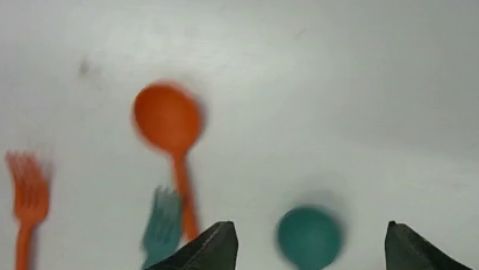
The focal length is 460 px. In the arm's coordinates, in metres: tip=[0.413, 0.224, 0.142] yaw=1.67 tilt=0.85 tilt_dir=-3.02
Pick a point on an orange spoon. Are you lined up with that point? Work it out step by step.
Orange spoon: pixel (166, 113)
Spot straight below the gripper: (319, 201)
Error right in the image ≈ -0.091 m
Error up in the image ≈ 0.055 m
Image right, in the arm's axes = (cos(yaw), sin(yaw)) = (cos(1.67), sin(1.67)) = (-0.099, 0.995)
Image up, in the arm's axes = (-sin(yaw), cos(yaw)) = (-0.995, -0.099)
Move = error right × image right + error up × image up = -0.091 × (-0.099, 0.995) + 0.055 × (-0.995, -0.099) = (-0.046, -0.096) m
Goal = tip + move = (0.413, 0.224) + (-0.046, -0.096) = (0.367, 0.128) m
Length of the move = √((-0.046)² + (-0.096)²) = 0.106 m
Lined up (within 0.02 m)? 0.106 ≥ 0.02, so no
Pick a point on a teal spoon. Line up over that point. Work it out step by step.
Teal spoon: pixel (308, 234)
Spot straight below the gripper: (319, 201)
Error right in the image ≈ -0.007 m
Error up in the image ≈ -0.018 m
Image right, in the arm's axes = (cos(yaw), sin(yaw)) = (cos(1.67), sin(1.67)) = (-0.099, 0.995)
Image up, in the arm's axes = (-sin(yaw), cos(yaw)) = (-0.995, -0.099)
Move = error right × image right + error up × image up = -0.007 × (-0.099, 0.995) + (-0.018) × (-0.995, -0.099) = (0.019, -0.005) m
Goal = tip + move = (0.413, 0.224) + (0.019, -0.005) = (0.432, 0.219) m
Length of the move = √(0.019² + (-0.005)²) = 0.01965 m
Lined up before moving (within 0.02 m)? 0.01965 < 0.02, so yes
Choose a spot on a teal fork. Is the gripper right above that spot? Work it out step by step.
Teal fork: pixel (162, 237)
Spot straight below the gripper: (319, 201)
Error right in the image ≈ -0.099 m
Error up in the image ≈ -0.021 m
Image right, in the arm's axes = (cos(yaw), sin(yaw)) = (cos(1.67), sin(1.67)) = (-0.099, 0.995)
Image up, in the arm's axes = (-sin(yaw), cos(yaw)) = (-0.995, -0.099)
Move = error right × image right + error up × image up = -0.099 × (-0.099, 0.995) + (-0.021) × (-0.995, -0.099) = (0.031, -0.096) m
Goal = tip + move = (0.413, 0.224) + (0.031, -0.096) = (0.444, 0.128) m
Length of the move = √(0.031² + (-0.096)²) = 0.101 m
Lined up (within 0.02 m)? 0.101 ≥ 0.02, so no
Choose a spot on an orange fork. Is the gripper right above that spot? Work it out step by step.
Orange fork: pixel (29, 182)
Spot straight below the gripper: (319, 201)
Error right in the image ≈ -0.183 m
Error up in the image ≈ 0.014 m
Image right, in the arm's axes = (cos(yaw), sin(yaw)) = (cos(1.67), sin(1.67)) = (-0.099, 0.995)
Image up, in the arm's axes = (-sin(yaw), cos(yaw)) = (-0.995, -0.099)
Move = error right × image right + error up × image up = -0.183 × (-0.099, 0.995) + 0.014 × (-0.995, -0.099) = (0.004, -0.183) m
Goal = tip + move = (0.413, 0.224) + (0.004, -0.183) = (0.417, 0.041) m
Length of the move = √(0.004² + (-0.183)²) = 0.183 m
Lined up (within 0.02 m)? 0.183 ≥ 0.02, so no
